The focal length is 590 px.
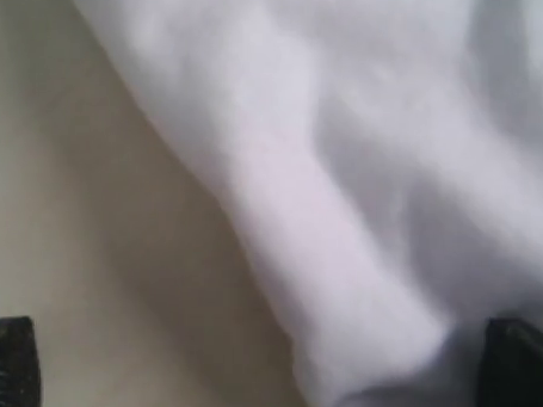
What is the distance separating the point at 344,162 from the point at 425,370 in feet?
0.14

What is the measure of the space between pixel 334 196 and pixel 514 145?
38 millimetres

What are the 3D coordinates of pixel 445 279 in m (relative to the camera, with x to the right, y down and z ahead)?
(0.034, 0.015, 0.116)

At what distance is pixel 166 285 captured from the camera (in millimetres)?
128

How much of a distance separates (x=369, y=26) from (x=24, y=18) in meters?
0.07

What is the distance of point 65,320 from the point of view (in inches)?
5.07

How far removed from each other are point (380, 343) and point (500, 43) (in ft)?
0.21

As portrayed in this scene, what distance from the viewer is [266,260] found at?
0.350 feet

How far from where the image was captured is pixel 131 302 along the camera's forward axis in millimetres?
128

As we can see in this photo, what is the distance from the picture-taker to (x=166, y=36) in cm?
10.6

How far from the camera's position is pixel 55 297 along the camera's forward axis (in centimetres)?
12.9

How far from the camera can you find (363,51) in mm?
116

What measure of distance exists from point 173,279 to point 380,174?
5.0 cm

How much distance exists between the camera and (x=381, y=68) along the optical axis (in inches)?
4.60

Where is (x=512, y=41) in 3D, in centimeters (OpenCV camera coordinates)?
(4.8, -3.2, 11.8)

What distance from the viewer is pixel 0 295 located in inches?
5.08

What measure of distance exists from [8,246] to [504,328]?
0.339ft

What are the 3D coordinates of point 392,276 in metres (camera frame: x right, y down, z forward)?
(0.023, 0.014, 0.114)
